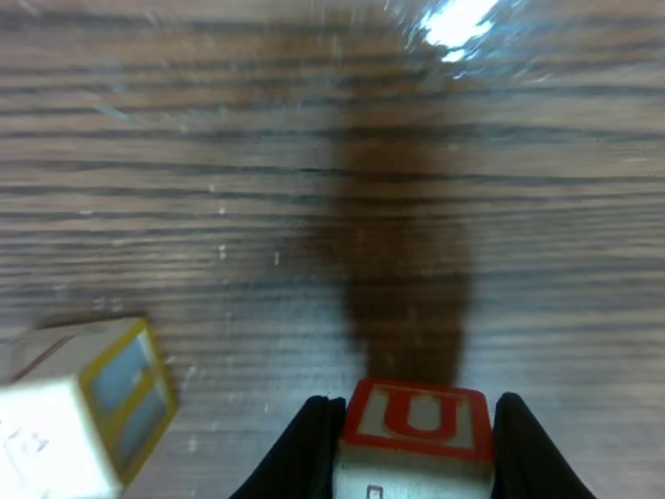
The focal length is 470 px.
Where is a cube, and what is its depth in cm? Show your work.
Position in the image: (416, 452)
Edges: (338, 447), (492, 447)
Size in pixels = 492 - 338 = 154 px
True size: about 2.6 cm
Distance from the camera = focal length * true size / size in pixels = 470 * 2.6 / 154 = 7.9 cm
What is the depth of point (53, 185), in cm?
10.5
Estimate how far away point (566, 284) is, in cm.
11.5
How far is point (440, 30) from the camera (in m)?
0.097
